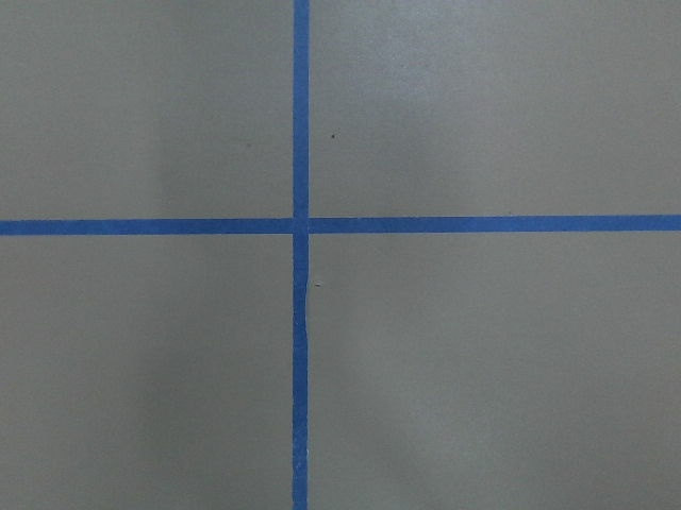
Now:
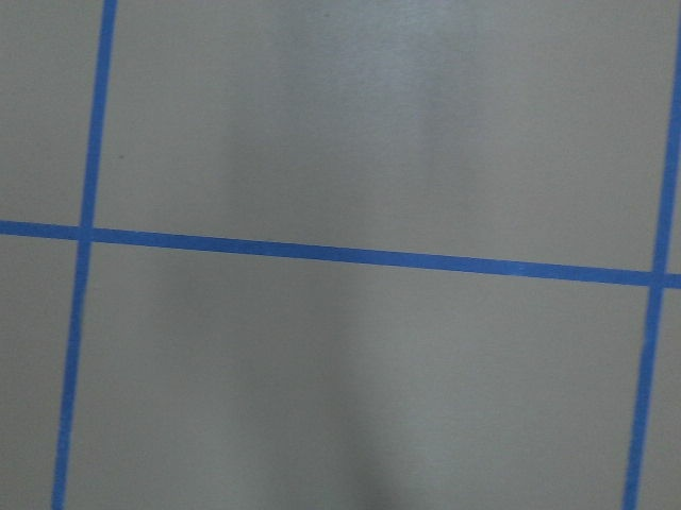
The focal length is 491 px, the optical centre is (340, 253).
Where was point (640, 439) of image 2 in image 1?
out of view
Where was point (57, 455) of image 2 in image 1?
[294, 476]
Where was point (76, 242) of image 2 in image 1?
[291, 235]
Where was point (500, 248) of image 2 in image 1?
out of view
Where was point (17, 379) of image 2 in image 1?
[239, 397]
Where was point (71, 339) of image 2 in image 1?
[298, 344]
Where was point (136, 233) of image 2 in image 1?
[360, 217]
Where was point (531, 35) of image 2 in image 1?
out of view
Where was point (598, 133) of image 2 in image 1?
out of view
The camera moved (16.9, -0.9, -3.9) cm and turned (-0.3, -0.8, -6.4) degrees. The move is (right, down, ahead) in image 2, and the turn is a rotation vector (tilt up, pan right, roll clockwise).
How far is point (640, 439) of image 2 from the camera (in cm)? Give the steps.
In image 1: out of view, so can't triangulate
Depth by eye ≈ 34.8 cm
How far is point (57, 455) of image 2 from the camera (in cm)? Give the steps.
In image 1: (294, 476)
Lens distortion: small
Without the rotation = (294, 476) rotated by (0.3, 0.8, 6.4) degrees = (277, 466)
Disparity in x = 277 − 57 = 220 px
Pixels from centre = 277 − 340 = -63 px
Depth = (focal length × move right − pixels from centre × move ahead) ÷ disparity = (491 × 16.9 − (-63) × (-3.9)) ÷ 220 = (8297.9 − 245.7) ÷ 220 = 8052.2 ÷ 220 = 36.6 cm
